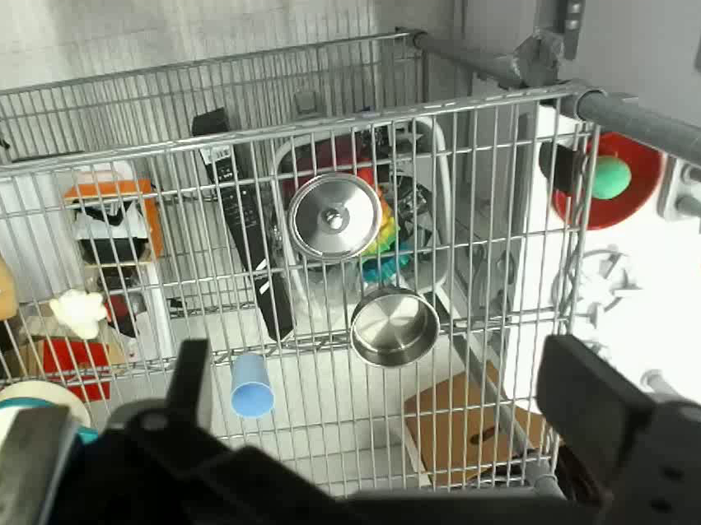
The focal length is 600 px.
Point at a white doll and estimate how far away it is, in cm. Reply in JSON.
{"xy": [79, 313], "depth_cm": 62.0}
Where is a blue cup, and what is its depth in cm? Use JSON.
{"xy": [252, 385], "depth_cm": 65.3}
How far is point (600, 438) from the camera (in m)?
0.132
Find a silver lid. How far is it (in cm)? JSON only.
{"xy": [334, 215], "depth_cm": 61.5}
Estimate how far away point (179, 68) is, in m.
1.181
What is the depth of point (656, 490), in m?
0.088
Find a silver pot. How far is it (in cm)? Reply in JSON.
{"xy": [395, 323], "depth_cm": 67.1}
